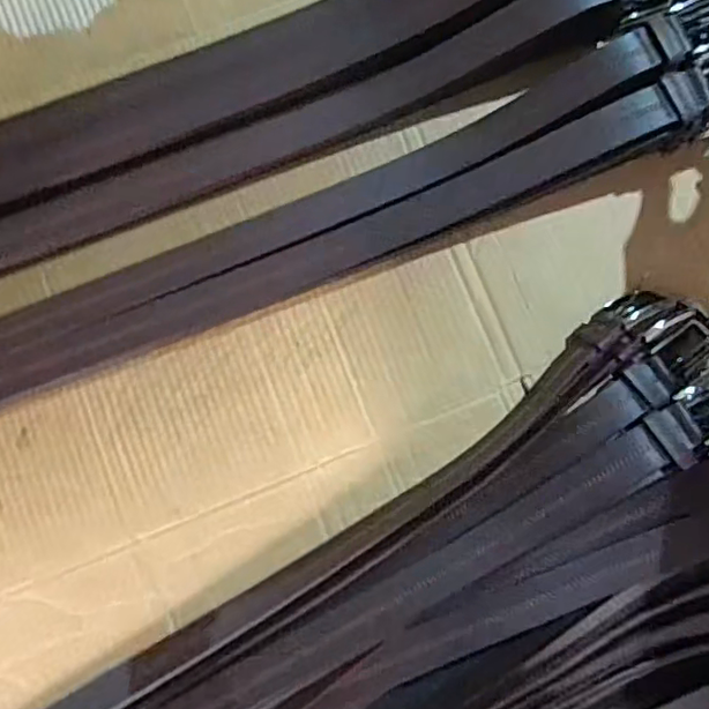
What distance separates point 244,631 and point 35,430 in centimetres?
23.9

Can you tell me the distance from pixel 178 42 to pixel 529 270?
373mm

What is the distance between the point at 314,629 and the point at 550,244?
373 millimetres

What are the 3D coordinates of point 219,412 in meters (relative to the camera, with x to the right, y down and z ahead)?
(-0.111, 0.046, 0.602)

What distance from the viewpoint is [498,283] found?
1.955 ft

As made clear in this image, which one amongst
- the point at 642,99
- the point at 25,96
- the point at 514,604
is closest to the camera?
the point at 642,99

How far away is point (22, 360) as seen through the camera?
0.59 metres

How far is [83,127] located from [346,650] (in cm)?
47.0

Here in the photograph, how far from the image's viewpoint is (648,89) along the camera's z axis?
0.50m

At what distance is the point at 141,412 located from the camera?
1.990 feet

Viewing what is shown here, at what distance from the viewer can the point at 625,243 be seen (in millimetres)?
587

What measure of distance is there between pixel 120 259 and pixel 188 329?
9.0 cm

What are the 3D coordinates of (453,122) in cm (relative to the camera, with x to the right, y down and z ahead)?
(8.9, -20.7, 59.5)

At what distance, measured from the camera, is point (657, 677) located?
570 millimetres

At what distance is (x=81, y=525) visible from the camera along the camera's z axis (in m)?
0.61

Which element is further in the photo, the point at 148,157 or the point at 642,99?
the point at 148,157

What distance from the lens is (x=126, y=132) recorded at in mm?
580

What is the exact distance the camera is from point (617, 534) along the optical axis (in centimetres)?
54.7

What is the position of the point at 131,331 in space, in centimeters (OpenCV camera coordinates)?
(-18.6, -2.2, 60.0)

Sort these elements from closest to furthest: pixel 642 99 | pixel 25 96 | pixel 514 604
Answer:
pixel 642 99
pixel 514 604
pixel 25 96

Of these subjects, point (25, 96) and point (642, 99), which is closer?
point (642, 99)

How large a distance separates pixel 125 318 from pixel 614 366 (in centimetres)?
40.4
